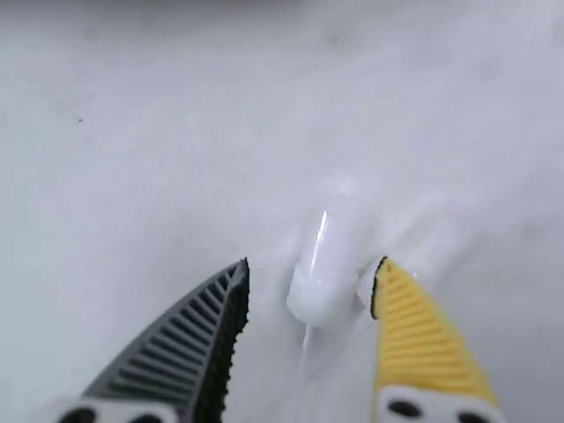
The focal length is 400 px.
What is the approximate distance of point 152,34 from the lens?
13.2cm

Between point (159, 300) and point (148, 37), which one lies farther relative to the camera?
point (159, 300)

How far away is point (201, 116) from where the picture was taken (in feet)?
0.470

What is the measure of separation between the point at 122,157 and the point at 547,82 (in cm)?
14.8

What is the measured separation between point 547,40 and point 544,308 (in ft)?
0.327

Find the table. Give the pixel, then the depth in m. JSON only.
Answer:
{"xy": [131, 133], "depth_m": 0.149}

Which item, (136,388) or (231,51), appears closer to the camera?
(136,388)

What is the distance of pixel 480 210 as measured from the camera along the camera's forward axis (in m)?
0.142

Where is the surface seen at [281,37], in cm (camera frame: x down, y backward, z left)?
(-5.6, -12.7, 0.0)

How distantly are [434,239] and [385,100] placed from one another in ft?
0.178

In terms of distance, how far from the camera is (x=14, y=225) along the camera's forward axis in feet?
0.579

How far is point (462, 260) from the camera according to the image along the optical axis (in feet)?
0.496

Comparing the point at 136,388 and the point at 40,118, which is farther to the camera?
the point at 40,118

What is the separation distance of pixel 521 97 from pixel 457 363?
0.285 feet

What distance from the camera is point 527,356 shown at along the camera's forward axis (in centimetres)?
16.8

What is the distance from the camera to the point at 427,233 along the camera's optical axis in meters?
0.148

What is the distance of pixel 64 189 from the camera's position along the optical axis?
0.165 meters

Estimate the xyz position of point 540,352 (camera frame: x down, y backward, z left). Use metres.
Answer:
(0.058, -0.166, -0.108)
